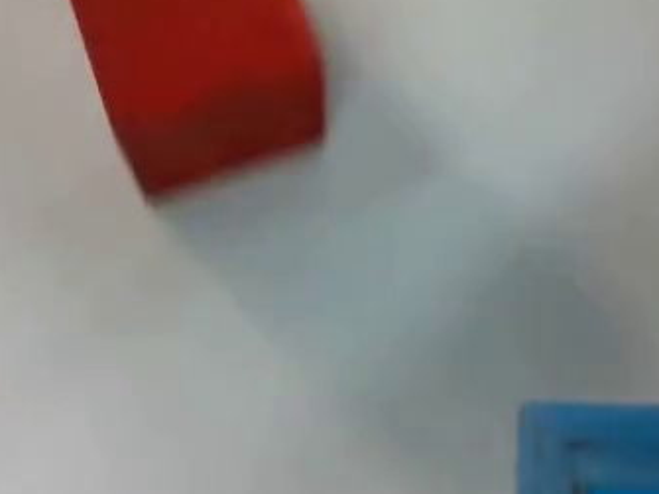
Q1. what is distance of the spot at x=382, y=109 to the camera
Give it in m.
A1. ~0.337 meters.

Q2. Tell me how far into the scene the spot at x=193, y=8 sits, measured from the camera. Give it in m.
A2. ~0.290 meters.

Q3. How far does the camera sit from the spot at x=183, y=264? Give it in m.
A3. ~0.325 meters.

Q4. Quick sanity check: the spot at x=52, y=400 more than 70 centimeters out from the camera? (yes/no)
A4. No.

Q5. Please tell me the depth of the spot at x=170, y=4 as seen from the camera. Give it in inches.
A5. ~11.4 inches.

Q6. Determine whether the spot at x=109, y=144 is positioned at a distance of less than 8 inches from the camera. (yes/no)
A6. No.

